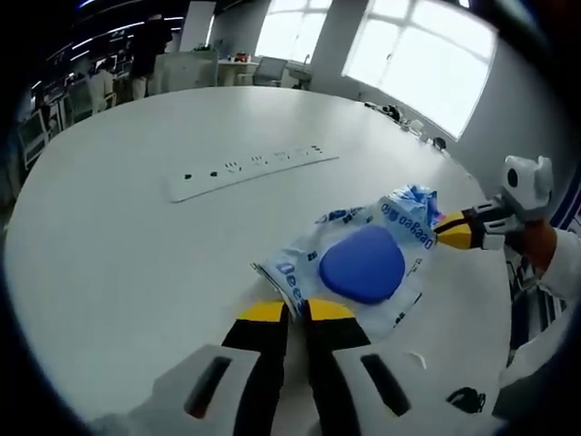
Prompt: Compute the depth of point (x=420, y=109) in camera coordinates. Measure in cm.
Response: 161.3 cm.

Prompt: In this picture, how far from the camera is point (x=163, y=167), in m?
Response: 0.206 m.

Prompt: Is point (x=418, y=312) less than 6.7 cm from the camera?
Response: No.

